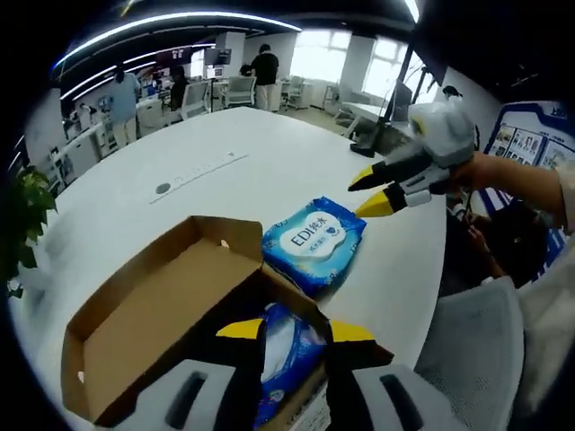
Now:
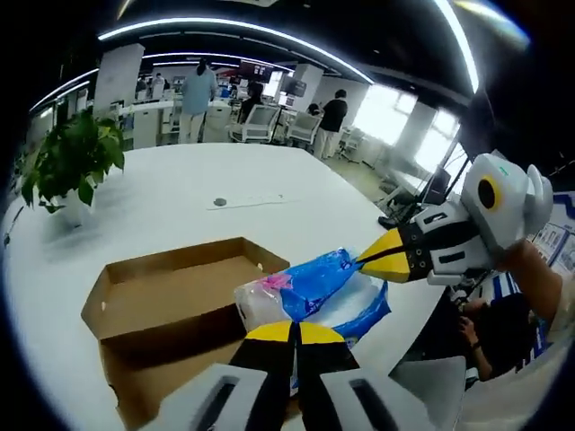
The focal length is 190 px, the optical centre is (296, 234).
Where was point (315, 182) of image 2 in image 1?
[267, 130]
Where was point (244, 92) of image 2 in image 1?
[169, 80]
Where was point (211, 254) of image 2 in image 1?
[163, 254]
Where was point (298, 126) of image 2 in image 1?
[234, 91]
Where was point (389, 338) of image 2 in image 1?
[417, 276]
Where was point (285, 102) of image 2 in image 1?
[214, 74]
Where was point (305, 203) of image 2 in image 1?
[261, 153]
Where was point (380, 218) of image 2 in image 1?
[352, 146]
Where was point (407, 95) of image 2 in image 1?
[340, 32]
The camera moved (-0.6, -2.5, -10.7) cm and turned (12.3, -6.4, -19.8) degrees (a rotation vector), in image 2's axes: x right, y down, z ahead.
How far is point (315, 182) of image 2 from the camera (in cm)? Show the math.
Match in image 1: (267, 130)
Lens distortion: too large to triangulate
Depth by eye ≈ 82.7 cm
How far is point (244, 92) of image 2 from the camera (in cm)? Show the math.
Match in image 1: (169, 80)
Lens distortion: too large to triangulate
Depth by eye ≈ 229.8 cm
